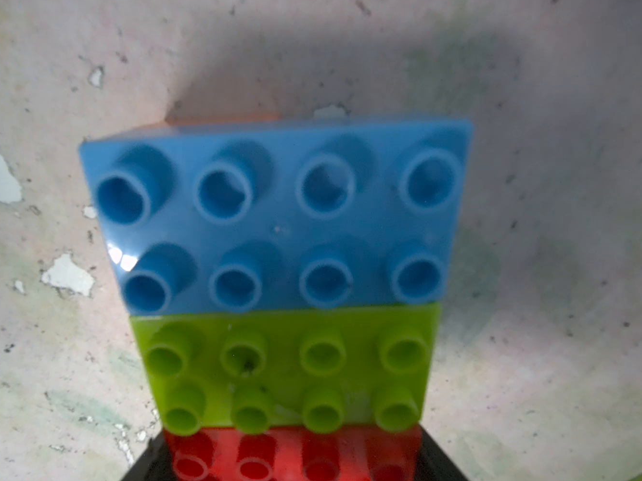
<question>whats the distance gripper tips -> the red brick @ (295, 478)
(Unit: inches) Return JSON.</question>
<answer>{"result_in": 0.6}</answer>
